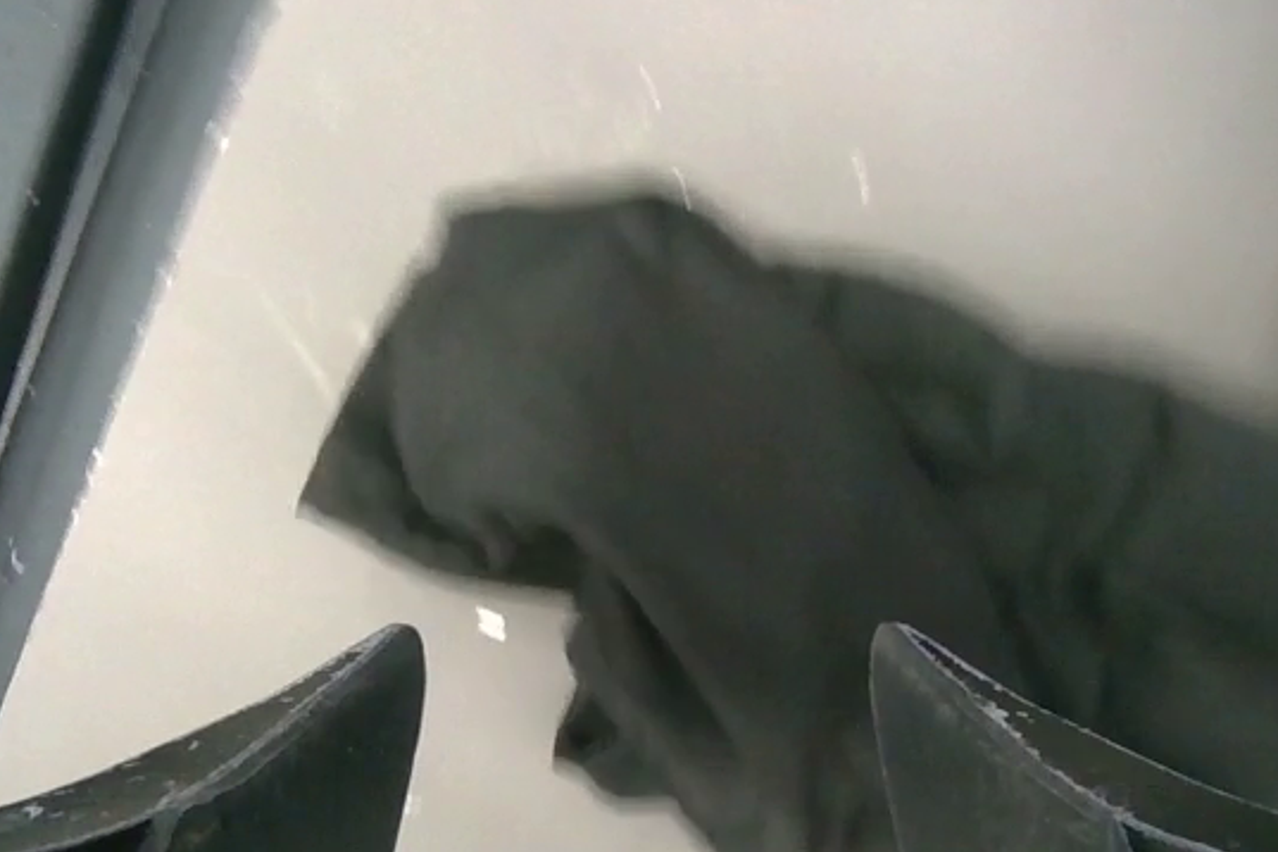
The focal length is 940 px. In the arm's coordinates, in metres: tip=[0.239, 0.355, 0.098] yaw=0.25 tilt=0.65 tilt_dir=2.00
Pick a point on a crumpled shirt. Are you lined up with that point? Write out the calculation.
Crumpled shirt: at (857, 567)
Where the gripper would land if it went straight down: (682, 563)
Gap right in the image ≈ 0.038 m
Gap up in the image ≈ -0.001 m
Image right, in the arm's axes = (cos(yaw), sin(yaw)) = (cos(0.25), sin(0.25)) = (0.969, 0.247)
Image up, in the arm's axes = (-sin(yaw), cos(yaw)) = (-0.247, 0.969)
Move = gap right · image right + gap up · image up = 0.038 · (0.969, 0.247) + (-0.001) · (-0.247, 0.969) = (0.037, 0.008) m
New position = tip + move = (0.239, 0.355) + (0.037, 0.008) = (0.276, 0.363) m
Length of the move = √(0.037² + 0.008²) = 0.038 m
Lined up (within 0.02 m)? 0.038 ≥ 0.02, so no
